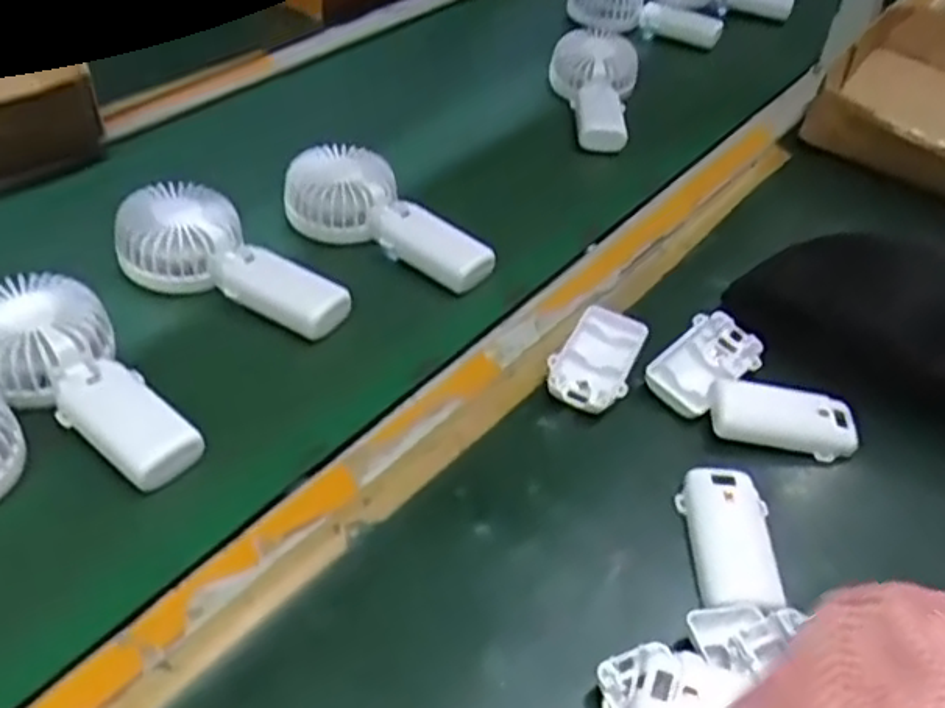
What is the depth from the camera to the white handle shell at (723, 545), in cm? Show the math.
Opposite edges: (713, 467), (741, 603)
Real size parallel to the image plane ≈ 7.8 cm
Apparent size = √((741 - 713)² + (603 - 467)²) = 139 px
Focal length ≈ 880 px
Distance from the camera = focal length · real size / apparent size = 880 · 7.8 / 139 = 49.4 cm
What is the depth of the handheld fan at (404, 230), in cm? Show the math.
Opposite edges: (284, 177), (495, 257)
Real size parallel to the image plane ≈ 17.3 cm
Apparent size = √((495 - 284)² + (257 - 177)²) = 226 px
Distance from the camera = focal length · real size / apparent size = 880 · 17.3 / 226 = 67.4 cm
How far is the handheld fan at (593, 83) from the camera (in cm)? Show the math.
Opposite edges: (593, 30), (593, 152)
Real size parallel to the image plane ≈ 12.4 cm
Apparent size = 152 - 30 = 122 px
Distance from the camera = focal length · real size / apparent size = 880 · 12.4 / 122 = 89.4 cm
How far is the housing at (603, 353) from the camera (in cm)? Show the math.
Opposite edges: (610, 310), (574, 409)
Real size parallel to the image plane ≈ 7.1 cm
Apparent size = √((610 - 574)² + (409 - 310)²) = 105 px
Distance from the camera = focal length · real size / apparent size = 880 · 7.1 / 105 = 59.5 cm
